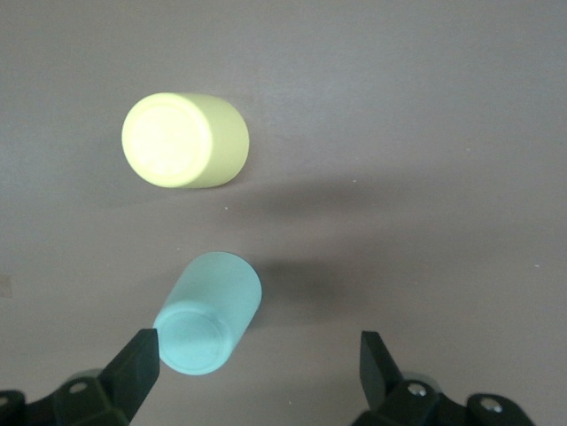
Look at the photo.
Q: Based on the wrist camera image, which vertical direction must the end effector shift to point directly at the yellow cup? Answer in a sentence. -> I'd say up.
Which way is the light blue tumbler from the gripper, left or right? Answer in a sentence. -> The answer is left.
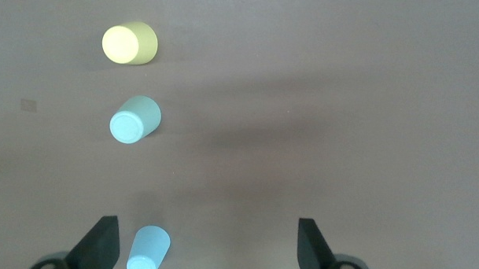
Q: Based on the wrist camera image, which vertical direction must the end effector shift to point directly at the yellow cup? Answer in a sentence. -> I'd say up.
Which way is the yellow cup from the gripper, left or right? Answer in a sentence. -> The answer is left.
